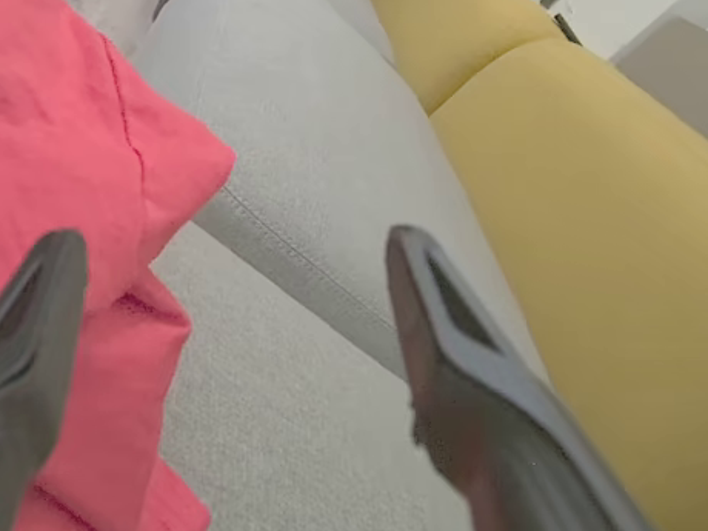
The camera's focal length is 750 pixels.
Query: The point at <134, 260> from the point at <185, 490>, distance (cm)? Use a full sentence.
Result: The 3D distance between the point at <134, 260> and the point at <185, 490> comes to 9.2cm.
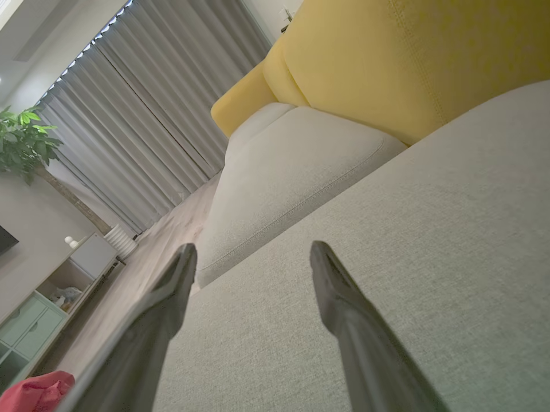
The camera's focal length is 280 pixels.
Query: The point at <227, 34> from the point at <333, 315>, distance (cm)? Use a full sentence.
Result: The 3D distance between the point at <227, 34> and the point at <333, 315> comes to 368.4cm.
